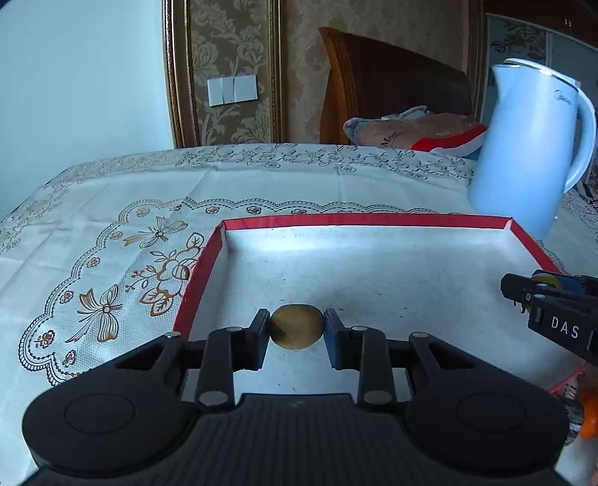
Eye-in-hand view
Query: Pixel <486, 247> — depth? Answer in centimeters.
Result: Approximately 25.7 cm
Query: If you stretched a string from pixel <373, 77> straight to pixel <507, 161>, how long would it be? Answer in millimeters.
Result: Approximately 1038 mm
